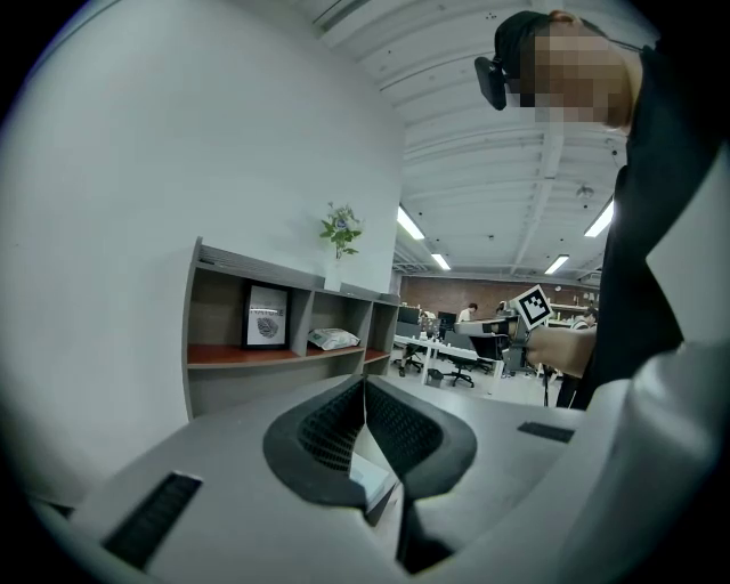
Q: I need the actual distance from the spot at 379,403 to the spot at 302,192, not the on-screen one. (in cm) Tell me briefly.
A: Around 69.8 centimetres.
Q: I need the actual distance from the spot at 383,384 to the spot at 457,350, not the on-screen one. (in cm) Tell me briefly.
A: Around 287.2 centimetres.
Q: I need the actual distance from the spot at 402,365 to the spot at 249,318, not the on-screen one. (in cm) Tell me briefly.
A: Around 331.6 centimetres.
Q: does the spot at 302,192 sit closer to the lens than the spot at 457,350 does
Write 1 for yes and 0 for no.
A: 1
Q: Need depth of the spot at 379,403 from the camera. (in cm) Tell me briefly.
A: Roughly 9.1 centimetres.
